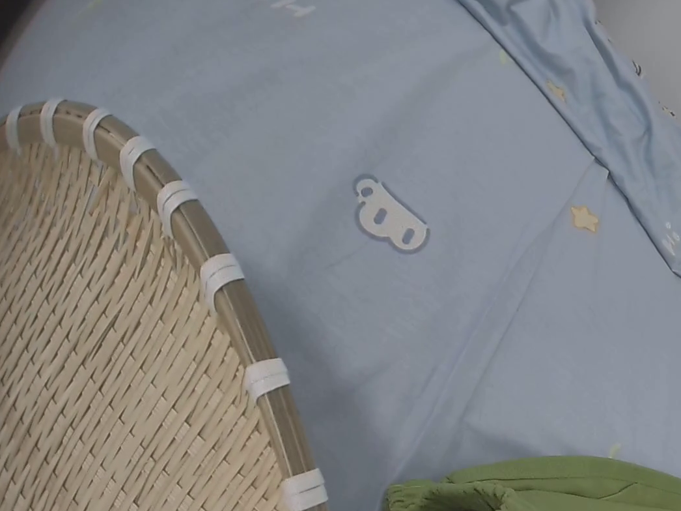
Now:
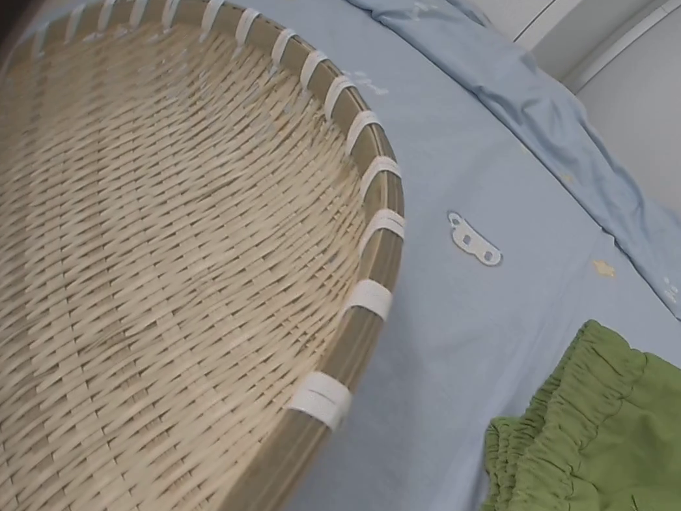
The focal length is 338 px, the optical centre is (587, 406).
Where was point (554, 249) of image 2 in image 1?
[514, 203]
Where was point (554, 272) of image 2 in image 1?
[507, 238]
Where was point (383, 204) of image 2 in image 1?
moved
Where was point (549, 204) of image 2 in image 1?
[523, 133]
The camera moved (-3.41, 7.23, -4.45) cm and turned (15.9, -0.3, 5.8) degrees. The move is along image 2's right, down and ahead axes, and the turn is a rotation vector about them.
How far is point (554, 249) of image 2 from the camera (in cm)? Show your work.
Match in image 1: (514, 203)
Lens distortion: too large to triangulate
Depth by eye ≈ 30.8 cm
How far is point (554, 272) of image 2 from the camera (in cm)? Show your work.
Match in image 1: (507, 238)
Lens distortion: too large to triangulate
Depth by eye ≈ 28.9 cm
